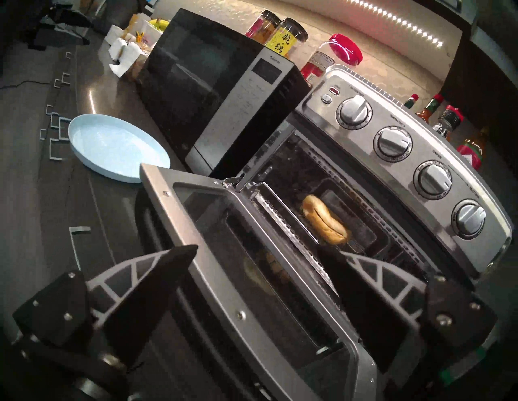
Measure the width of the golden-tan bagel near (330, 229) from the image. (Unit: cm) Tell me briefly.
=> Probably around 3.5cm.
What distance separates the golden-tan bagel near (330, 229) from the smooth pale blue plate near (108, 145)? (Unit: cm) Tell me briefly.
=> roughly 40.8cm
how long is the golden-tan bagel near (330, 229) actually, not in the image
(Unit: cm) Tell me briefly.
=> I make the golden-tan bagel near (330, 229) about 9.5cm.
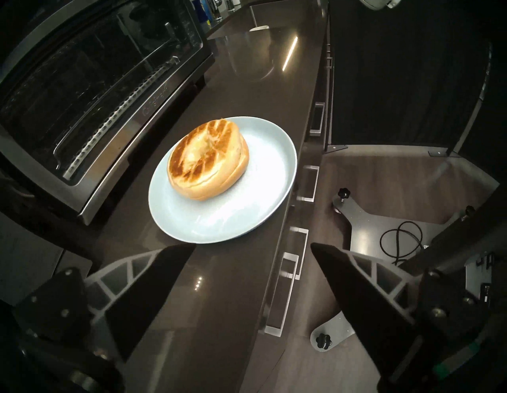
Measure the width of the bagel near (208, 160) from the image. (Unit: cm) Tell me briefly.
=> Probably around 9.6cm.
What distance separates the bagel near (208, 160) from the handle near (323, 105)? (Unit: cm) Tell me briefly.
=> roughly 36.4cm
